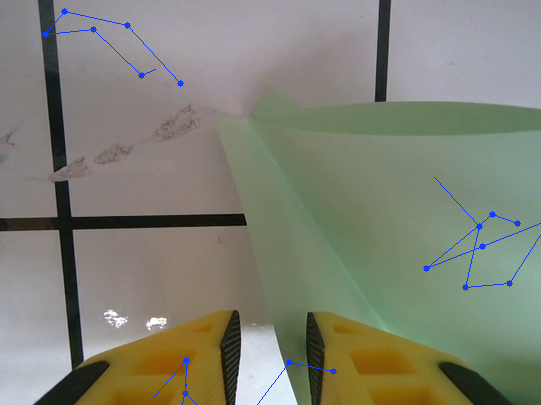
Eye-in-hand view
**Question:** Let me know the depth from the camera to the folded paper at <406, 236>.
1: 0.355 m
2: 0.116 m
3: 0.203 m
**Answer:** 2

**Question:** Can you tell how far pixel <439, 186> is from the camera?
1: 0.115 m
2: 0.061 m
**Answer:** 1

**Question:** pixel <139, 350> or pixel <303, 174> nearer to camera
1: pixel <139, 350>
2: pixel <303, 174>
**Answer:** 1

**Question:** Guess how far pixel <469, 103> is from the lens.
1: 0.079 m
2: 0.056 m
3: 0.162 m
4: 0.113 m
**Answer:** 4

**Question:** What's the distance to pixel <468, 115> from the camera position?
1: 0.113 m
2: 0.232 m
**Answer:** 1

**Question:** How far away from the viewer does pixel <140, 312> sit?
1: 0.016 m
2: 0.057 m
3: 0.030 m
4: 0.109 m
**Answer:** 4

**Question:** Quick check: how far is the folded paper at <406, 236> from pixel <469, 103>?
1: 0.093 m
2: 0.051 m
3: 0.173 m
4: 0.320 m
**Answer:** 2

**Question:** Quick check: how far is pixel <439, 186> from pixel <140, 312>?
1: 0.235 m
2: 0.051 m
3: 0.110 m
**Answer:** 3

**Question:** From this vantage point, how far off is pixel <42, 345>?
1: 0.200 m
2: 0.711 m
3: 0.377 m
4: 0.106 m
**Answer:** 4

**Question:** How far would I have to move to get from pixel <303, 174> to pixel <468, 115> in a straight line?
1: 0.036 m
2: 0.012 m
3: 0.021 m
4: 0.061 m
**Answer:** 4

